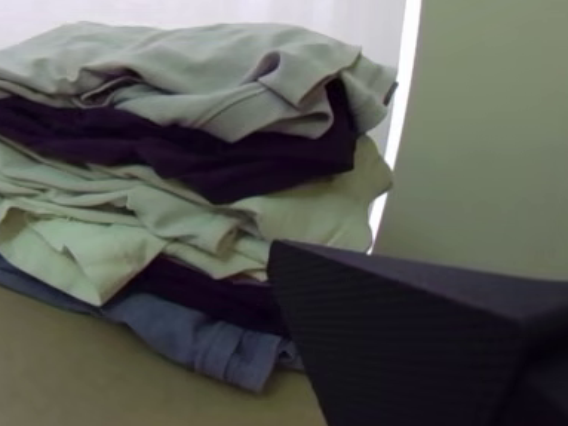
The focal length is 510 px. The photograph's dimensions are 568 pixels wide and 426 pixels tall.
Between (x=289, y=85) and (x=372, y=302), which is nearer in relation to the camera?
(x=372, y=302)

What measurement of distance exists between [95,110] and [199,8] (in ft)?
1.137

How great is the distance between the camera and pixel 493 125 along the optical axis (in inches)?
29.35

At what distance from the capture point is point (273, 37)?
0.298m

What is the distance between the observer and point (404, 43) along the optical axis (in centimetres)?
74.4

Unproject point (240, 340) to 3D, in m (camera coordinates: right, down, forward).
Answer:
(-0.023, 0.079, 0.310)

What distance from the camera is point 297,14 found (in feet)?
2.116

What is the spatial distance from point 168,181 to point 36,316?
132 mm

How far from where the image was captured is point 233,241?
0.309m

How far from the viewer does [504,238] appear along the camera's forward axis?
77.8cm

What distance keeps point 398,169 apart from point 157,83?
57.1 cm

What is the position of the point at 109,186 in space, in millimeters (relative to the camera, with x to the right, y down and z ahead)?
(-111, -16, 310)

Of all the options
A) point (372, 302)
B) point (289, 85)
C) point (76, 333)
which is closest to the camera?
point (372, 302)

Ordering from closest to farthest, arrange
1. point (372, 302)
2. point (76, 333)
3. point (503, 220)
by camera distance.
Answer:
point (372, 302) < point (76, 333) < point (503, 220)

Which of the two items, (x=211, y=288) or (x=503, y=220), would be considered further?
(x=503, y=220)

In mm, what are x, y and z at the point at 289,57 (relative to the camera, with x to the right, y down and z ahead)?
(5, -81, 263)

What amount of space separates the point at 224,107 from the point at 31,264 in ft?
0.571

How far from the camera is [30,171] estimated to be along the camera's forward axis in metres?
0.319

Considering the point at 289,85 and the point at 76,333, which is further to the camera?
the point at 76,333

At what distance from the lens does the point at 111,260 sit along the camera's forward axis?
303mm

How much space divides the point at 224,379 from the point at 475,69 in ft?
2.056

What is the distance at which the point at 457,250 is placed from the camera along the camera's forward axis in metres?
0.807

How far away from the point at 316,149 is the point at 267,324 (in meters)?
0.113
